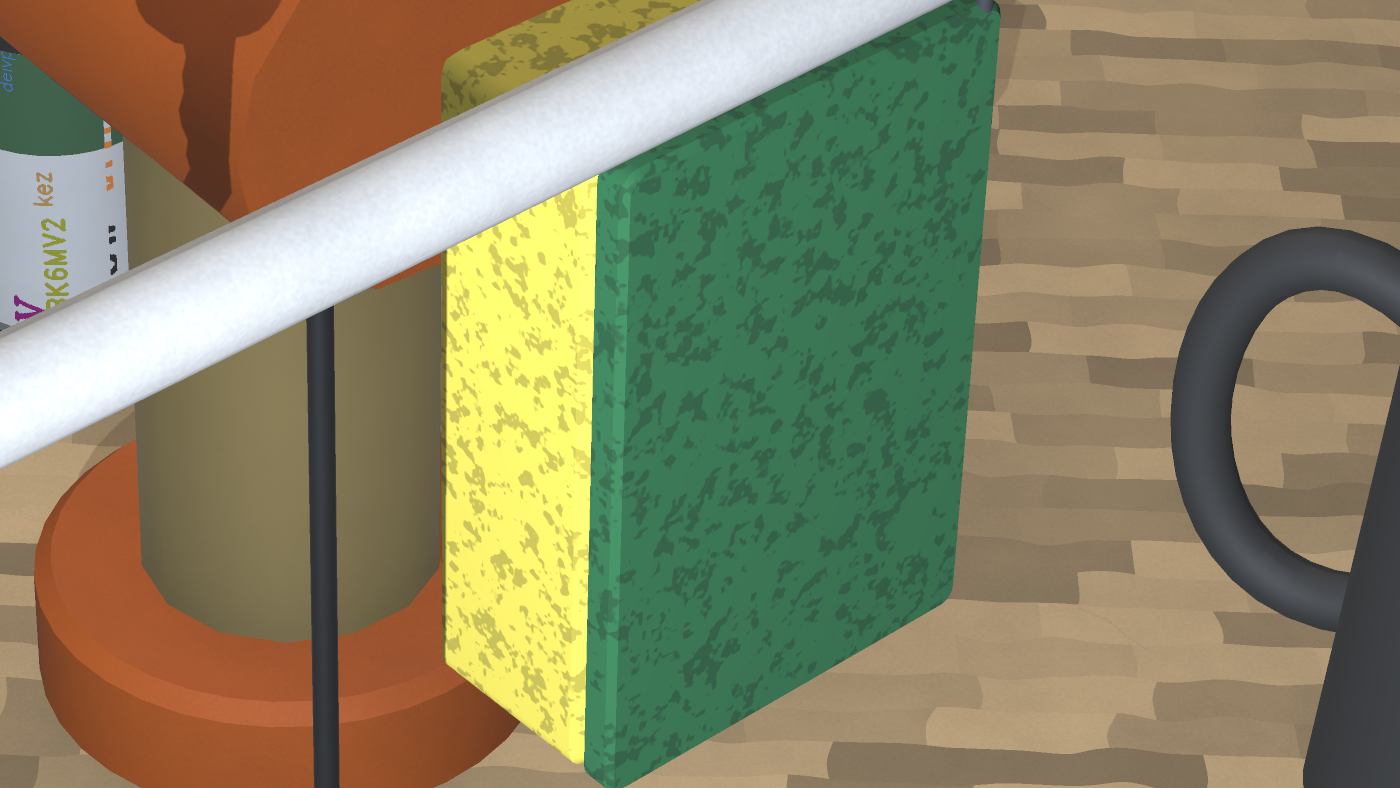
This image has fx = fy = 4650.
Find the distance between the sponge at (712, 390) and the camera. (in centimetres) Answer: 59.3
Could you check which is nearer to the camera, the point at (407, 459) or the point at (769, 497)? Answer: point at (769, 497)
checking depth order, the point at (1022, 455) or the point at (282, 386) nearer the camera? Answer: point at (282, 386)
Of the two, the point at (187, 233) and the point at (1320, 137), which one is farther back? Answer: point at (1320, 137)
